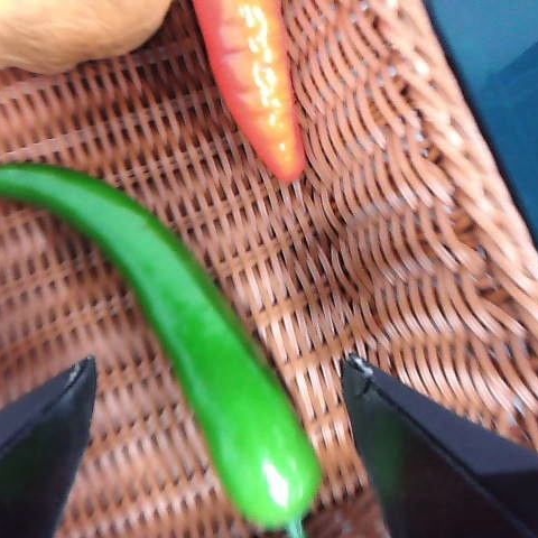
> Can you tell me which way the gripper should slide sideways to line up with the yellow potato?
left
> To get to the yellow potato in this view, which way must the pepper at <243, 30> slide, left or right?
left
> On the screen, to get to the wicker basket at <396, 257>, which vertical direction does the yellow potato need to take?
down
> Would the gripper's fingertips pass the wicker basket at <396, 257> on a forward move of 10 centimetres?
Yep
